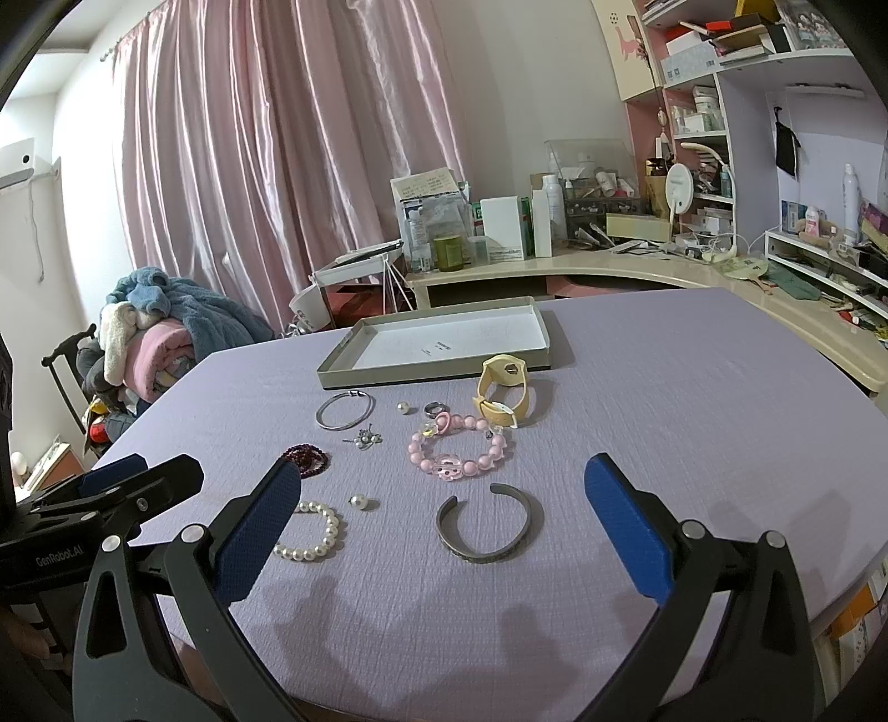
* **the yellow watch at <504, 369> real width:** 55 mm
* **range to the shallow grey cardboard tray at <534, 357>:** 380 mm
